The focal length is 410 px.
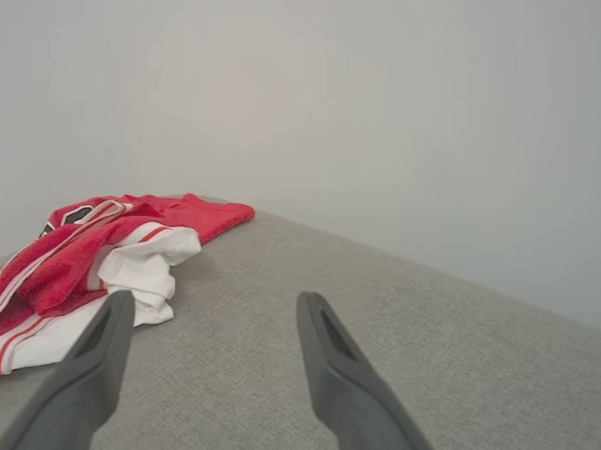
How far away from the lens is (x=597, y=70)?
41.4 centimetres

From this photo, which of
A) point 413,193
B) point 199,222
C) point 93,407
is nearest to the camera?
point 93,407

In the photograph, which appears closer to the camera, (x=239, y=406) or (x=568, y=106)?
(x=239, y=406)

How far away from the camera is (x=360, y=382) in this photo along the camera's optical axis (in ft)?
0.269

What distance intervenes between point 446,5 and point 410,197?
211mm

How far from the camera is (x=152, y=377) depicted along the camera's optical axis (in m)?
0.252

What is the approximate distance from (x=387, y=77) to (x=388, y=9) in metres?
0.073

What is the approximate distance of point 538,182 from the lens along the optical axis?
1.546ft

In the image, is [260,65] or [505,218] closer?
[505,218]

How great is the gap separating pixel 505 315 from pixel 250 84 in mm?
458

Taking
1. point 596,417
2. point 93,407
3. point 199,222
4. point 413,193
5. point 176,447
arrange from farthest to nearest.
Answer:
point 413,193
point 199,222
point 596,417
point 176,447
point 93,407

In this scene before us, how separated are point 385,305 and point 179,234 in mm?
166

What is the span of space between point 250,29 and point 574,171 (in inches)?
16.69

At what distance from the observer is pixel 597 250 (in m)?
0.464

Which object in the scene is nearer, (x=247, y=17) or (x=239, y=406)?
(x=239, y=406)

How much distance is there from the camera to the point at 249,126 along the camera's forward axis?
654mm

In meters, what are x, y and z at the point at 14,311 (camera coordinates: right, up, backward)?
(-0.221, -0.068, -0.284)

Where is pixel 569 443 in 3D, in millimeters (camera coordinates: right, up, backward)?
(137, -114, -240)

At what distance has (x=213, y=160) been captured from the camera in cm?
72.9

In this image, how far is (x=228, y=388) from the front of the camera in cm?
24.9

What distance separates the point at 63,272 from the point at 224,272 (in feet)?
0.450

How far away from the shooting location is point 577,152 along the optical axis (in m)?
0.445

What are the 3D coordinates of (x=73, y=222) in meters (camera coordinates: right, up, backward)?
(-0.214, 0.002, -0.360)
